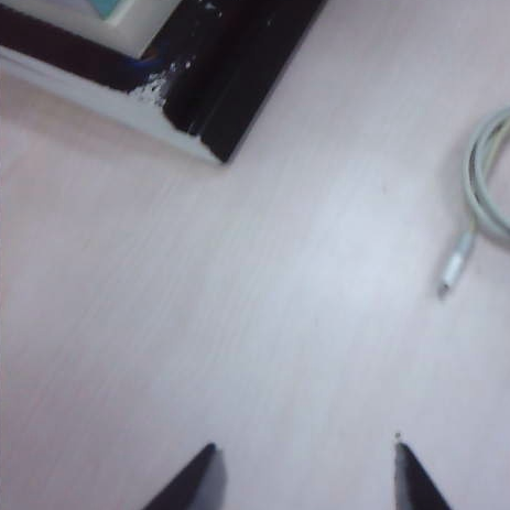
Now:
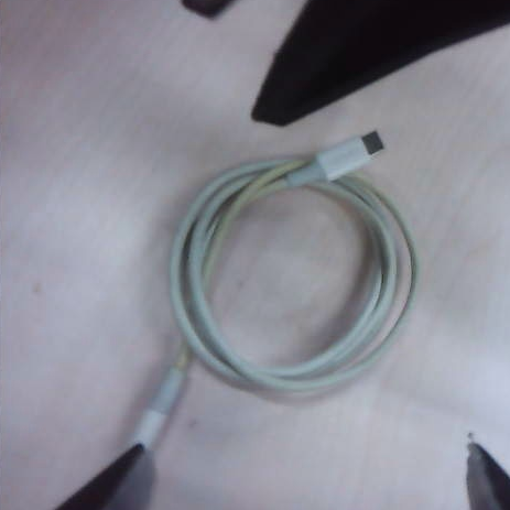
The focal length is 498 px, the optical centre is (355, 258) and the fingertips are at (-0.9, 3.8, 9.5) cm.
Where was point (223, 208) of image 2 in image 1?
[494, 133]
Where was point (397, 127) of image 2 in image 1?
out of view
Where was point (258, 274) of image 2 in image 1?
out of view
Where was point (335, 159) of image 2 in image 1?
out of view
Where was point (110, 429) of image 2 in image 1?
[428, 271]
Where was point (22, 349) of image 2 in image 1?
[376, 223]
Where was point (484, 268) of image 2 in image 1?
out of view
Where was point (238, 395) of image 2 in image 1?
[509, 257]
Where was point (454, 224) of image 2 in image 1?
out of view
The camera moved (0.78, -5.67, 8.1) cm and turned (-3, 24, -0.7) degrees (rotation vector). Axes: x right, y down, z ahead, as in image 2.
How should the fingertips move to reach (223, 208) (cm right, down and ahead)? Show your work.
In image 1: (494, 133)
Lens distortion: small
With the camera's turn undone = (494, 133) rotated by (3, -24, 0.7) degrees = (283, 109)
Parallax in y = 109 - 208 = -99 px
Pixels from centre = 109 - 258 = -149 px
Depth = (focal length · move down - pixels from centre · move ahead) / parallax = (498 · (-5.67) - (-149) · 8.1) / (-99) = (-2823.66 - (-1206.9)) / (-99) = -1616.76 / (-99) = 16.3 cm
Right of the camera = (x - centre x) · depth / focal length = (223 - 355) · 16.3 / 498 = -4.3 cm
Down from the camera = (y - centre y) · depth / focal length = (208 - 258) · 16.3 / 498 = -1.6 cm
From the fingertips = (right, down, depth) - fingertips = (-4.3, -1.6, 16.3) - (-0.9, 3.8, 9.5) = (-3.4, -5.4, 6.8) cm
Between the fingers? no
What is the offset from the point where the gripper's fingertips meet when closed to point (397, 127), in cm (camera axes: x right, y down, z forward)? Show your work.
In image 1: out of view, so can't triangulate
Estimated depth ≈ 19.6 cm
Right of the camera = (x - centre x) · depth / focal length = (397 - 355) · 19.6 / 498 = 1.7 cm
Down from the camera = (y - centre y) · depth / focal length = (127 - 258) · 19.6 / 498 = -5.2 cm
From the fingertips = (right, down, depth) - fingertips = (1.7, -5.2, 19.6) - (-0.9, 3.8, 9.5) = (2.6, -9.0, 10.1) cm
Between the fingers? no
